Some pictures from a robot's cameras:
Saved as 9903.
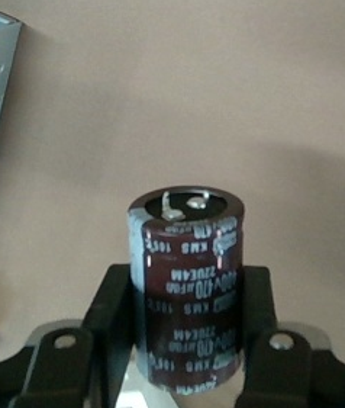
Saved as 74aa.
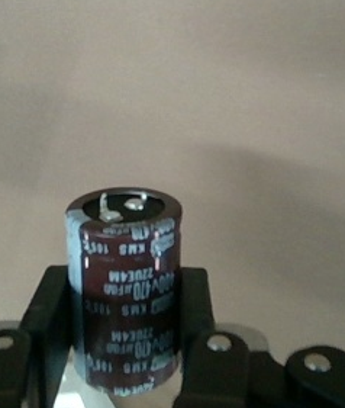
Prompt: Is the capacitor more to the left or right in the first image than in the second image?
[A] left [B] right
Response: [B]

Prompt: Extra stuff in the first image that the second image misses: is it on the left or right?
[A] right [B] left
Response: [B]

